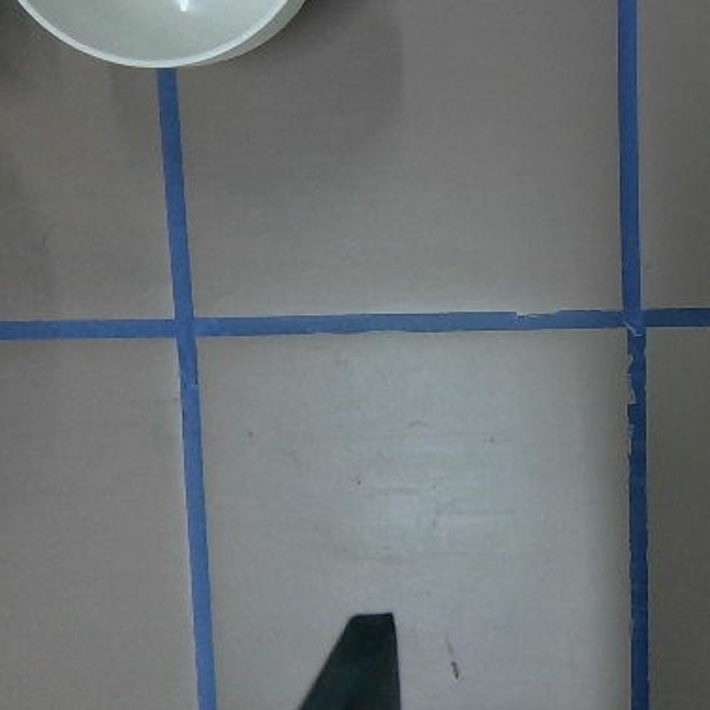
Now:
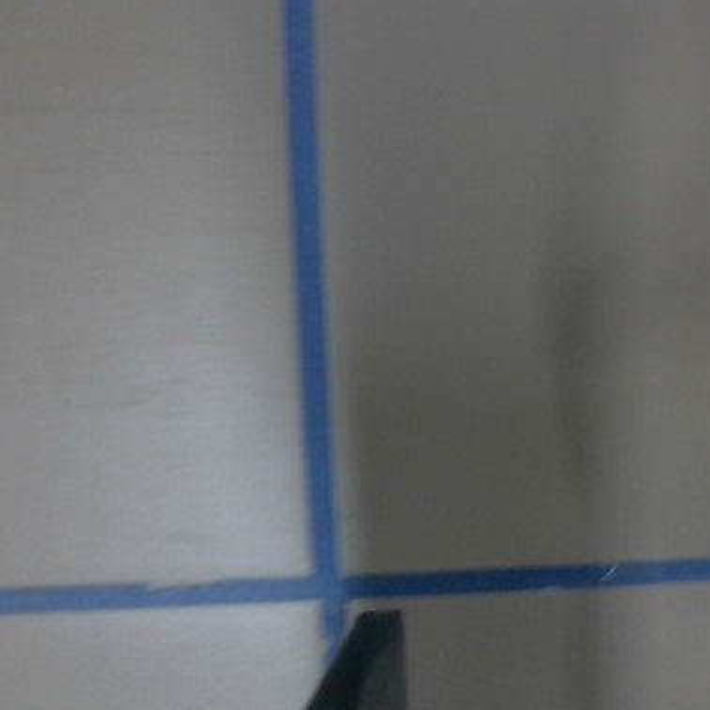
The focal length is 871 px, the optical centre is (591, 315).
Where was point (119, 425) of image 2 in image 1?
[507, 201]
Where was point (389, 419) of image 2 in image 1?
[680, 198]
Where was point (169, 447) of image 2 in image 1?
[538, 217]
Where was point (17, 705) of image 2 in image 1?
[435, 395]
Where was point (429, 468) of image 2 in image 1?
[706, 233]
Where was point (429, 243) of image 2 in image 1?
[708, 75]
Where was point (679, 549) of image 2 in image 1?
out of view
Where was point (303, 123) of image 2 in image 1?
out of view
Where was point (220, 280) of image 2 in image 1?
[573, 103]
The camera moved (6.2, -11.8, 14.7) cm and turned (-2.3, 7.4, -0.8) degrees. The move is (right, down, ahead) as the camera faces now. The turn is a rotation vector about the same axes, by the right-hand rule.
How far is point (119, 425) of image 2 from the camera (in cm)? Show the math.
In image 1: (507, 201)
Lens distortion: small
Without the rotation = (507, 201) rotated by (2.3, -7.4, 0.8) degrees = (392, 160)
Disparity in x = 392 - 119 = 273 px
Pixels from centre = 392 - 591 = -199 px
Depth = (focal length · move right - pixels from centre · move ahead) / disparity = (871 · 6.2 - (-199) · 14.7) / 273 = (5400.2 - (-2925.3)) / 273 = 8325.5 / 273 = 30.5 cm
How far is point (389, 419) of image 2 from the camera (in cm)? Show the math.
In image 1: (680, 198)
Lens distortion: small
Without the rotation = (680, 198) rotated by (2.3, -7.4, 0.8) degrees = (569, 163)
Disparity in y = 163 - 419 = -256 px
Pixels from centre = 163 - 315 = -152 px
Depth = (focal length · move down - pixels from centre · move ahead) / disparity = (871 · (-11.8) - (-152) · 14.7) / (-256) = (-10277.8 - (-2234.4)) / (-256) = -8043.4 / (-256) = 31.4 cm
